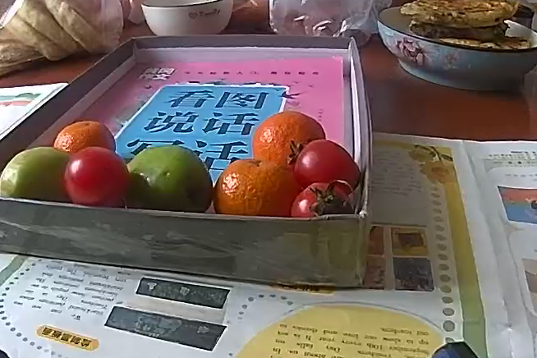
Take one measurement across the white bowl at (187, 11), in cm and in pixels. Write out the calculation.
Actual span ≈ 10.5 cm
Edges: (143, 15), (232, 10)
Span in the image = √((232 − 143)² + (15 − 10)²) = 89 px
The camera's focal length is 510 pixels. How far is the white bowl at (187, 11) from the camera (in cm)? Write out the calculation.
Distance = focal length × actual span / span in the image = 510 × 10.5 / 89 = 60.2 cm
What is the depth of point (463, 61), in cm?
40.9
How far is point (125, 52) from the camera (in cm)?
48.3
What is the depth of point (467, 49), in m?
0.399
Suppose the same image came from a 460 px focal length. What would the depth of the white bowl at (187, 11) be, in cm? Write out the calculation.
Distance = focal length × actual span / span in the image = 460 × 10.5 / 89 = 54.3 cm
